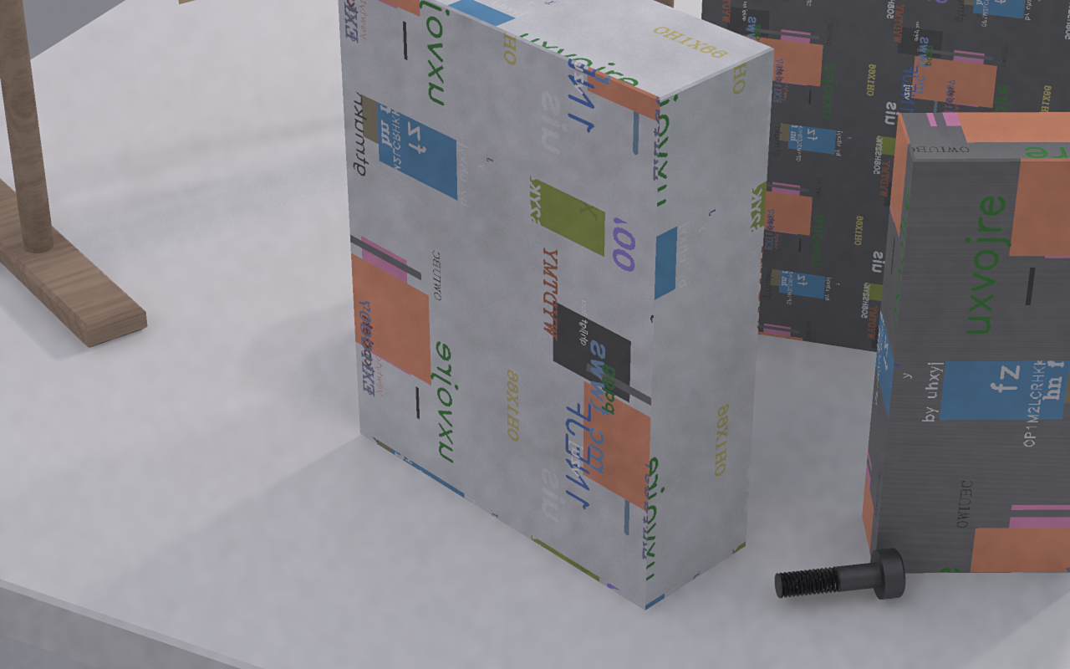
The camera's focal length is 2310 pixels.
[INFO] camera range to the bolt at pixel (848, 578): 0.873m
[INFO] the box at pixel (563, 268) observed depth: 0.833m
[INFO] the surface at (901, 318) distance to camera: 0.834m
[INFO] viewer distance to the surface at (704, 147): 0.789m
